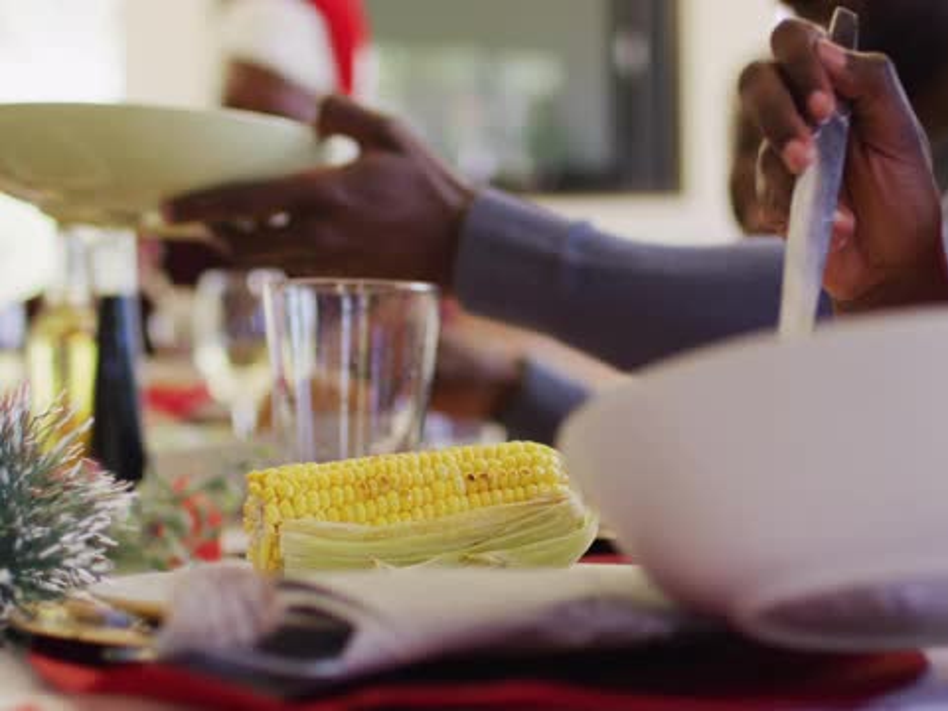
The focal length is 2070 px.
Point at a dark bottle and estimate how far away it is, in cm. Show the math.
Pixel: (117, 360)
Endpoints: (115, 236), (121, 478)
Size in pixels = √((121 - 115)² + (478 - 236)²) = 242 px
Actual size ≈ 17.2 cm
Distance = focal length · actual size / size in pixels = 2070 · 17.2 / 242 = 147.1 cm
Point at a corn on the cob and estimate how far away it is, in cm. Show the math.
Pixel: (415, 510)
Endpoints: (245, 518), (577, 498)
Size in pixels = √((577 - 245)² + (518 - 498)²) = 333 px
Actual size ≈ 16.3 cm
Distance = focal length · actual size / size in pixels = 2070 · 16.3 / 333 = 101.3 cm
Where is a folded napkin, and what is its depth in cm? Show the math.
Pixel: (411, 615)
Endpoints: (166, 623), (715, 623)
Size in pixels = 715 - 166 = 549 px
Actual size ≈ 20.3 cm
Distance = focal length · actual size / size in pixels = 2070 · 20.3 / 549 = 76.5 cm
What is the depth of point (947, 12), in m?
1.759
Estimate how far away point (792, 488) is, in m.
0.714
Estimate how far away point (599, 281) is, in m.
1.481
